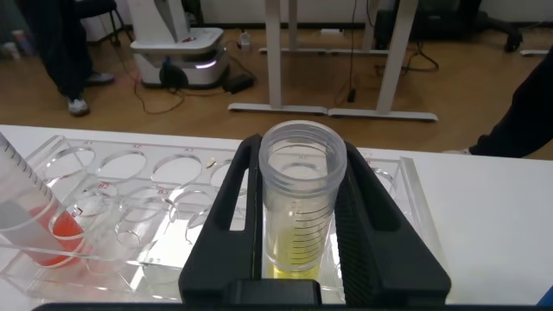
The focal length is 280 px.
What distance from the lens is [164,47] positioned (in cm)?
179.1

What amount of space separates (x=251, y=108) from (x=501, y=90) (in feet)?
5.287

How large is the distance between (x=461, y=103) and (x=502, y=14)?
1.600 metres

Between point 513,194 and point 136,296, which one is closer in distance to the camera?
point 136,296

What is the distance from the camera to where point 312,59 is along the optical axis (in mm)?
2277

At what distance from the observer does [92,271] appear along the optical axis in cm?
19.7

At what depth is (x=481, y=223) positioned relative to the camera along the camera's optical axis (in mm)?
211

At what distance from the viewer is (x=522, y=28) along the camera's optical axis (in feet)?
8.409

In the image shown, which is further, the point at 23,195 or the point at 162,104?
the point at 162,104

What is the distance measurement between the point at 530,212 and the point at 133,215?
0.972ft

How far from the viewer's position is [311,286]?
73 mm

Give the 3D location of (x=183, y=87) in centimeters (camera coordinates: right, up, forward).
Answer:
(-63.1, 49.5, 194.9)

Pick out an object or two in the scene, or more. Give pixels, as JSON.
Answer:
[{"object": "tube", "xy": [301, 207]}]

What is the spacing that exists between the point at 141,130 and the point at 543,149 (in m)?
2.073

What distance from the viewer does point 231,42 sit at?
265.7 centimetres

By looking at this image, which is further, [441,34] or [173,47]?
[441,34]

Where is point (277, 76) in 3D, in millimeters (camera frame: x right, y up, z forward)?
(19, 443, 1511)

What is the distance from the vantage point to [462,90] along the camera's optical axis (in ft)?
5.893
